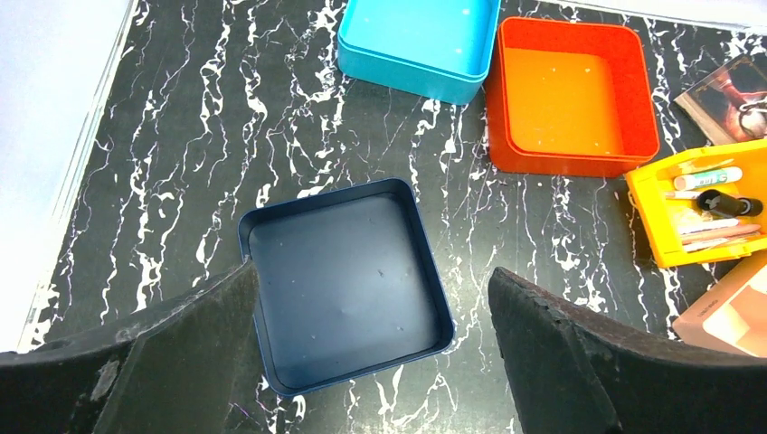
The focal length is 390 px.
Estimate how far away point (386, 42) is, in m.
0.520
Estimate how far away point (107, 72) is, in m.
0.476
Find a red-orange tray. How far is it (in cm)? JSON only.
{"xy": [562, 90], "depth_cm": 52.6}
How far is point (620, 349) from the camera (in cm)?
6.8
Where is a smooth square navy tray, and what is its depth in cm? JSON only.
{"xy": [335, 307], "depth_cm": 42.8}
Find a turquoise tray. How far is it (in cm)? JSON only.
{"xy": [417, 36], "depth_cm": 52.7}
